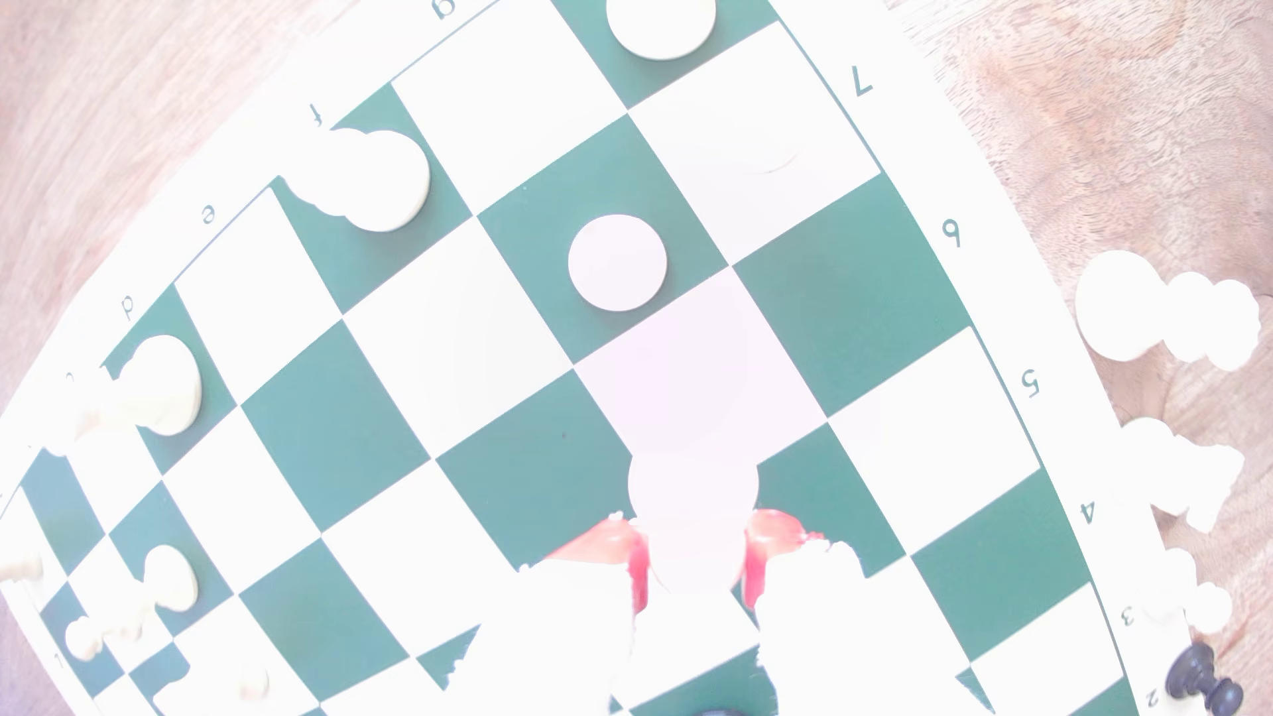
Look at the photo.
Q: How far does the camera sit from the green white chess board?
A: ~16 centimetres
